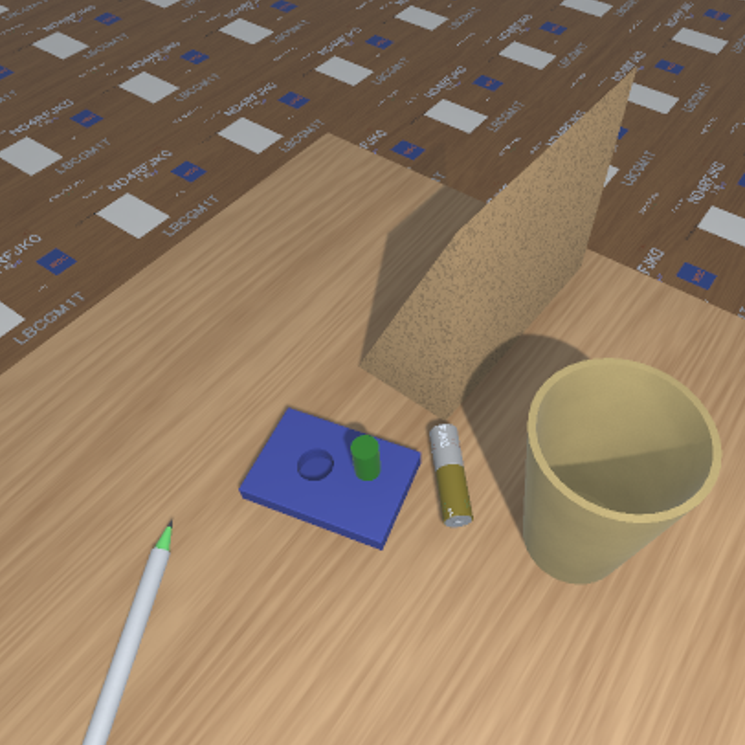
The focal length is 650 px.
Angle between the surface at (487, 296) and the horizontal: 90°
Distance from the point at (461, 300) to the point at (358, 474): 97 mm
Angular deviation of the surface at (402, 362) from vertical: 0°
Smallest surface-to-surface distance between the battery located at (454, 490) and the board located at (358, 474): 6 mm
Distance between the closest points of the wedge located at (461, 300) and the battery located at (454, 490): 10 mm
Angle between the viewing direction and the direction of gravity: 37°
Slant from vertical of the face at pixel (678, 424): 7°
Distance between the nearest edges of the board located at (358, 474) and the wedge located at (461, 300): 27 mm
